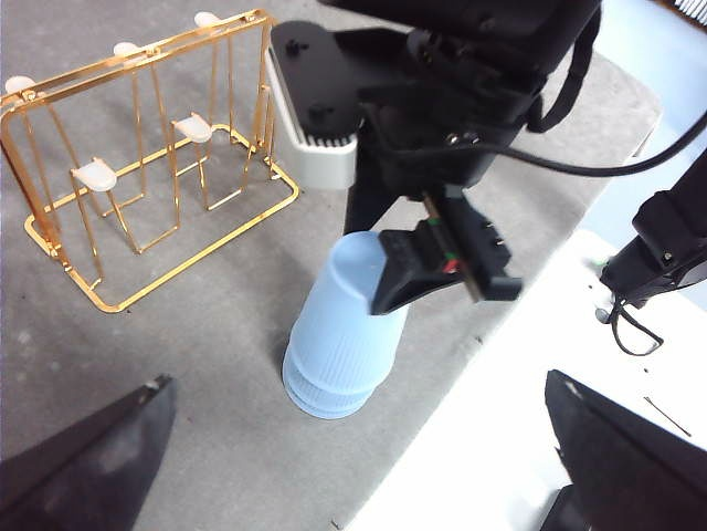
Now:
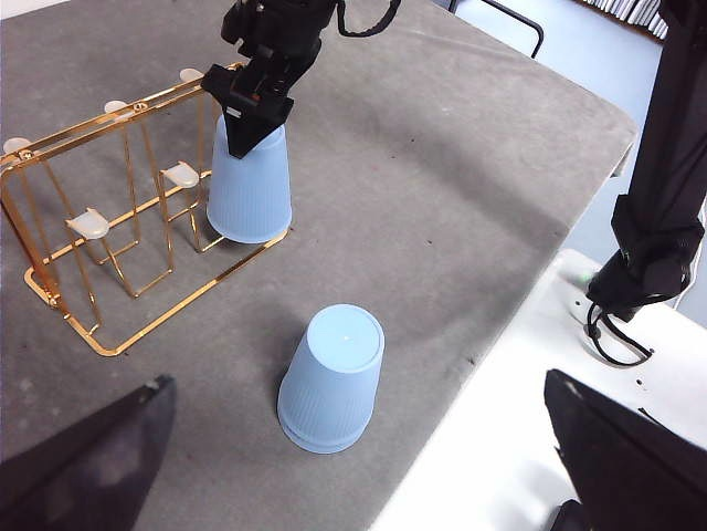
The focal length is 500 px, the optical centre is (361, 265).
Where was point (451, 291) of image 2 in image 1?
hidden
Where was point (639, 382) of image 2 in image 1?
[646, 370]
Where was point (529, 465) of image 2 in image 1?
[531, 448]
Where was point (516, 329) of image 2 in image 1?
[525, 309]
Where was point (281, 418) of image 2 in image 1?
[286, 381]
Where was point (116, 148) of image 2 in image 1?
[124, 95]
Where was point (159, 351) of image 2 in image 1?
[162, 310]
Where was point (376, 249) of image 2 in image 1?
[388, 218]
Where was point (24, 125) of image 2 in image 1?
[27, 63]
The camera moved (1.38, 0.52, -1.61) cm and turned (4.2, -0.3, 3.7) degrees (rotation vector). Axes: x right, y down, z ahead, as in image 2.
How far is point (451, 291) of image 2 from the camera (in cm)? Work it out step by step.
In image 1: hidden, so can't triangulate
Depth by eye ≈ 57.0 cm
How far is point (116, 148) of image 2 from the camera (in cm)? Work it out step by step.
In image 1: (124, 95)
Lens distortion: small
Corrected for the turn = (124, 95) rotated by (-4.2, 0.3, -3.7) degrees = (123, 150)
Disparity in x = 123 - 116 = 7 px, too small to triangulate
Depth by eye ≈ 60.6 cm
